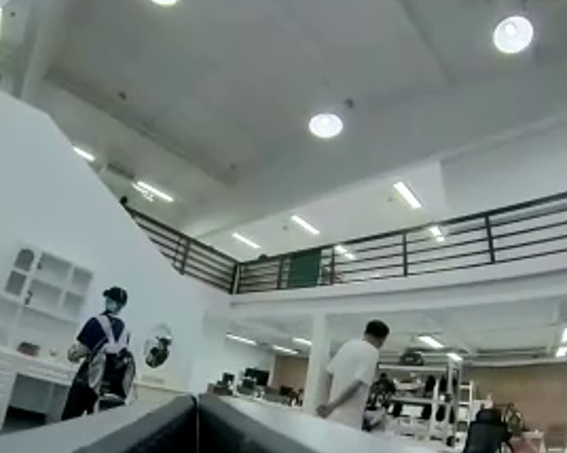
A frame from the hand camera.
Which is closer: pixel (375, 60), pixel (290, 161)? pixel (375, 60)
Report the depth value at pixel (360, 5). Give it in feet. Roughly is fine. 13 feet
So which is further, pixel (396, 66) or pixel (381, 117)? pixel (381, 117)
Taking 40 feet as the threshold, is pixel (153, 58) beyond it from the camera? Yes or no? no
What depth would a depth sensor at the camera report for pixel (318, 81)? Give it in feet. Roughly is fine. 16 feet
